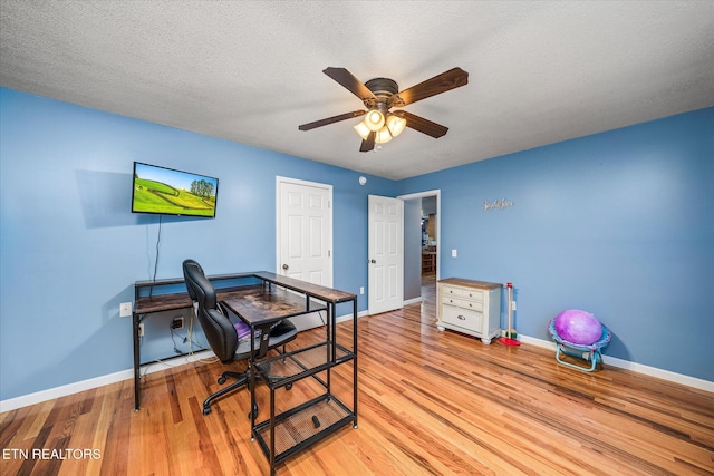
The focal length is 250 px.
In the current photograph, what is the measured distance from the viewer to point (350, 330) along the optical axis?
12.0 feet

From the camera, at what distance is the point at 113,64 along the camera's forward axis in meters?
1.66

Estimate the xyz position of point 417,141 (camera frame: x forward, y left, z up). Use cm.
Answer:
(293, -71, 113)

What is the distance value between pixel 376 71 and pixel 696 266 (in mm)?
3293

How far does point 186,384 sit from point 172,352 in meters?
0.46

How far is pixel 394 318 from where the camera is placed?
426 cm

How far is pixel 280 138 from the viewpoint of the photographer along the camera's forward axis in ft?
9.43

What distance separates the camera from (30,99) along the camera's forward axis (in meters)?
2.00

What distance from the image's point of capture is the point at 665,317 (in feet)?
7.88

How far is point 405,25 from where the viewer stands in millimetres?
1329

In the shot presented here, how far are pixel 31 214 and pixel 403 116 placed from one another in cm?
302

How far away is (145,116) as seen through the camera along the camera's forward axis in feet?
7.78

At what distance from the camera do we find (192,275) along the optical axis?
174 cm

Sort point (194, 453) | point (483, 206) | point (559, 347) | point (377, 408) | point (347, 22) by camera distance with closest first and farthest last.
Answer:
point (347, 22), point (194, 453), point (377, 408), point (559, 347), point (483, 206)

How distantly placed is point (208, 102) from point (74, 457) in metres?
2.59

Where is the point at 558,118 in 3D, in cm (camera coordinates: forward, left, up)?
(241, -194, 115)

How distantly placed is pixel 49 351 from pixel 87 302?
1.40 ft

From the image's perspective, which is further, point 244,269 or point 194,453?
point 244,269

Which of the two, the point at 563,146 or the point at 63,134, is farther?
the point at 563,146

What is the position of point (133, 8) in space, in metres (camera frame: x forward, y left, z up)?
(1.25, 1.12, 1.15)

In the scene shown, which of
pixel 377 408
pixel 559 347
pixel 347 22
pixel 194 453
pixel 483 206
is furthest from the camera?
pixel 483 206

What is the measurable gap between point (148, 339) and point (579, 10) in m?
4.00
